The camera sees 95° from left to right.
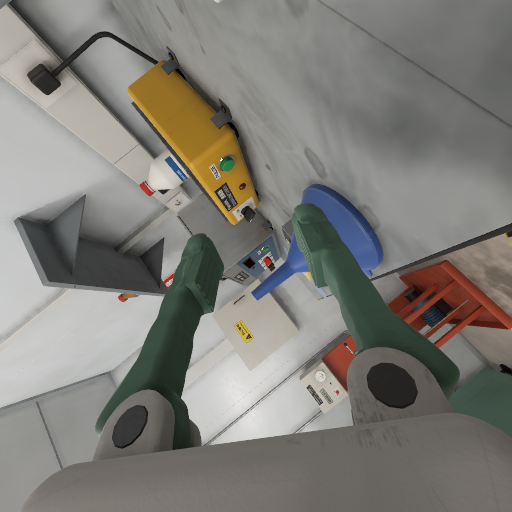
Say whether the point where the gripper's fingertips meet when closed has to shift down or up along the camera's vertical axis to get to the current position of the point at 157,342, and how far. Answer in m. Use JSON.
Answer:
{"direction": "down", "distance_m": 0.039}

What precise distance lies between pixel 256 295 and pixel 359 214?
13.0 centimetres

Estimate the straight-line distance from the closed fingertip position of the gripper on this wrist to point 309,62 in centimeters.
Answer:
11.0

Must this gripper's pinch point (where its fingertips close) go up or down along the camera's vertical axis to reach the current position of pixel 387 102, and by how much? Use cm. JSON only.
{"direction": "up", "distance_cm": 6.6}

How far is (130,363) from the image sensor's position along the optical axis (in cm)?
239.8

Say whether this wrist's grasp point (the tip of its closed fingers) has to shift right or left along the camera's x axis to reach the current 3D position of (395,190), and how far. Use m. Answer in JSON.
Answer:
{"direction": "right", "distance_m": 0.090}

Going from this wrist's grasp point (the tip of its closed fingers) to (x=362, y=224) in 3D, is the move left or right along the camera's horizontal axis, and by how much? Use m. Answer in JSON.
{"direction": "right", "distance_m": 0.093}

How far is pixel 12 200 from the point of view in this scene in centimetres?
62.5

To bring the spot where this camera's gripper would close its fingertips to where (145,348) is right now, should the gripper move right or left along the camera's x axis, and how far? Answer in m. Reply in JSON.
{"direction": "left", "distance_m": 0.039}

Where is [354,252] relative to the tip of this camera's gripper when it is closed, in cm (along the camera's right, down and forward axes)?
(9.4, 0.5, 8.4)

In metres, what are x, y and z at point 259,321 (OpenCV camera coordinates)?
(0.032, 0.596, 2.111)

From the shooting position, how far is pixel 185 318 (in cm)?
9.8

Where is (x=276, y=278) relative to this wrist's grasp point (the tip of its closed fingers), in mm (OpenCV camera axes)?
(22, 32, 117)

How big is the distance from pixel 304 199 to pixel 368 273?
0.12m

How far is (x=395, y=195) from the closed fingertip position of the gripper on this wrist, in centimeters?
9.8

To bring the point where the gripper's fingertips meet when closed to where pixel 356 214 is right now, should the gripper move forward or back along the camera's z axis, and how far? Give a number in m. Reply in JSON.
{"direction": "forward", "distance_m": 0.068}

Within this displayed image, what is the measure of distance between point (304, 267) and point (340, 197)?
0.259 feet

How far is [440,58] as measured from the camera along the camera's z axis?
0.08 metres

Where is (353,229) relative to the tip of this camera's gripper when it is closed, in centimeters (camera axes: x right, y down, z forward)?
(8.8, -1.6, 7.3)

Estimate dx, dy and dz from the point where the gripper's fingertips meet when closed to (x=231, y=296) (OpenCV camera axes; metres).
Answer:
(-0.251, 0.422, 2.239)
